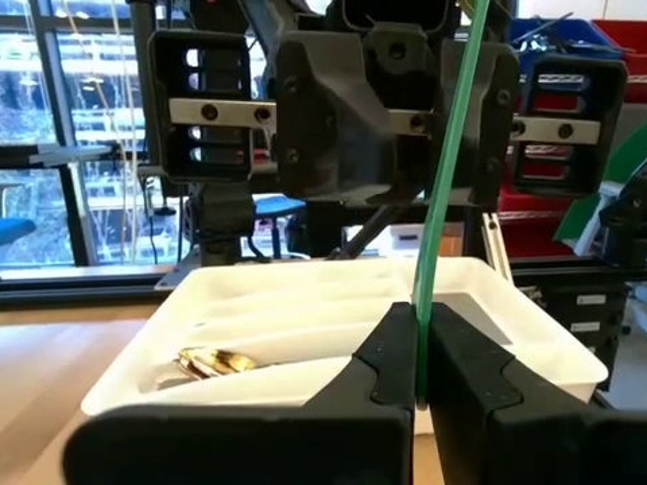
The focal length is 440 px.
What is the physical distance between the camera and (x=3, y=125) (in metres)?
3.24

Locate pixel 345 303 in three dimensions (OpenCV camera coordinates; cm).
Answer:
(2.8, 7.4, 52.3)

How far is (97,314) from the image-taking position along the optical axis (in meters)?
0.59

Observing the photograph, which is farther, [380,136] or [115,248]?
[115,248]

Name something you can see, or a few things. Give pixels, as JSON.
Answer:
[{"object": "green-handled utensil", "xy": [450, 175]}]

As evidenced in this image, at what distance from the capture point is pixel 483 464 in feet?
0.19

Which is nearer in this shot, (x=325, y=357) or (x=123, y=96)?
(x=325, y=357)

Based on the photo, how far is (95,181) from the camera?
2.68 m

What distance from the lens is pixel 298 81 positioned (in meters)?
0.15

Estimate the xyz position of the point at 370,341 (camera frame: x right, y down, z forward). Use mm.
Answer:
(9, 19, 81)

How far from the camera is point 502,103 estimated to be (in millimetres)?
149

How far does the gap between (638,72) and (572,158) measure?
2.29m

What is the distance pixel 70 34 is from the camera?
311.5cm

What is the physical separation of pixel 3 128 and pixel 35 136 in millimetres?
197

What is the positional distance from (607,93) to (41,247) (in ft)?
12.22

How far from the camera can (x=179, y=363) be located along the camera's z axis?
1.301 feet

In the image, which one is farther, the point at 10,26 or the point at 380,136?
the point at 10,26

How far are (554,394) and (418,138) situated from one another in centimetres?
13.1
